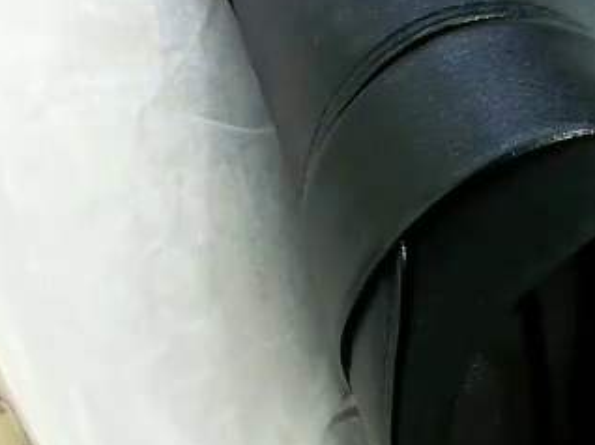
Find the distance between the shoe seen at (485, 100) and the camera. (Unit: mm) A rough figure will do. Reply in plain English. From where the picture was taken, the shoe seen at (485, 100) is about 96mm away.
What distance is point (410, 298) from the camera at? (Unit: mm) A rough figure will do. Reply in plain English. The camera depth at point (410, 298) is 92mm.
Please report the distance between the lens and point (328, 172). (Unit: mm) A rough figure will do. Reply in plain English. Point (328, 172) appears at a camera distance of 113mm.
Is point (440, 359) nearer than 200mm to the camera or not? yes
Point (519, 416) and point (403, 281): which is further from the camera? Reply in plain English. Looking at point (519, 416) and point (403, 281), the one further back is point (519, 416).
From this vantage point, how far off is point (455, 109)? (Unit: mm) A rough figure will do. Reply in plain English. As far as I can tell, point (455, 109) is 98mm from the camera.
